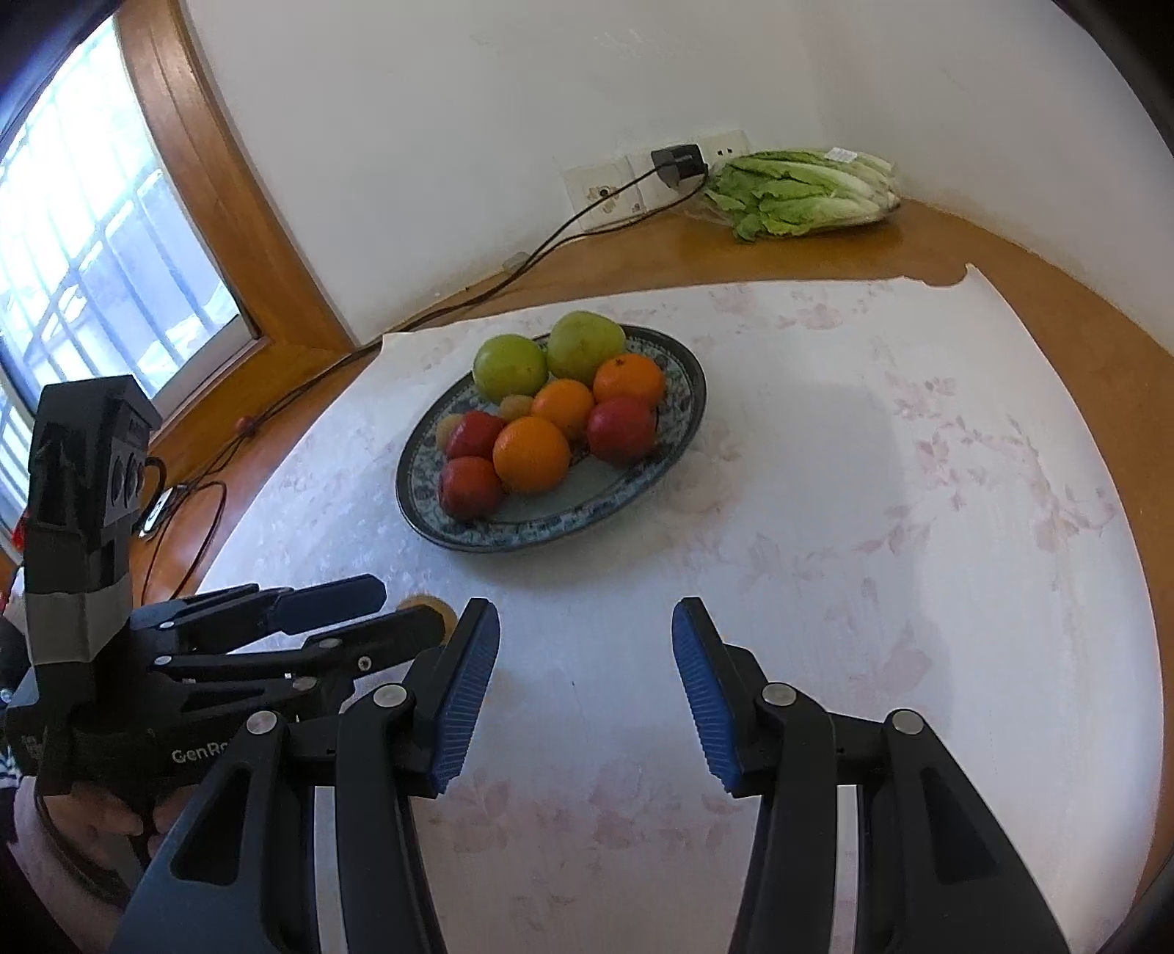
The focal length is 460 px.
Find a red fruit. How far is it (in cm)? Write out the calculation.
Position in the image: (621, 425)
Opposite edges: (587, 431), (655, 431)
Apparent size = 655 − 587 = 68 px
Physical size ≈ 3.0 cm
Distance from the camera = focal length × physical size / apparent size = 460 × 3.0 / 68 = 20.3 cm
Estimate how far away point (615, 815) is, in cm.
11.9
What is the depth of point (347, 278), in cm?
47.4
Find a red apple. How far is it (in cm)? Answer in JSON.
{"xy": [478, 428], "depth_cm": 22.3}
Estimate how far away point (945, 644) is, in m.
0.111
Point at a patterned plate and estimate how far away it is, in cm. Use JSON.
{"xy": [596, 488], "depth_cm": 20.7}
